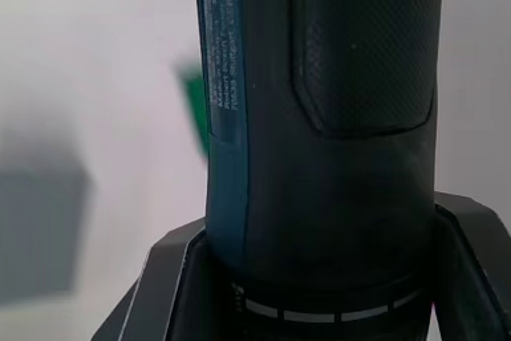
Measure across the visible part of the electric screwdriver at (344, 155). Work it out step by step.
Actual size ≈ 3.4 cm
Edge pixels: (209, 155), (434, 155)
Apparent size = 434 - 209 = 225 px
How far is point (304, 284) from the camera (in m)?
0.075
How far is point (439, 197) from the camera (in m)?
0.088
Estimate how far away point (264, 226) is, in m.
0.075
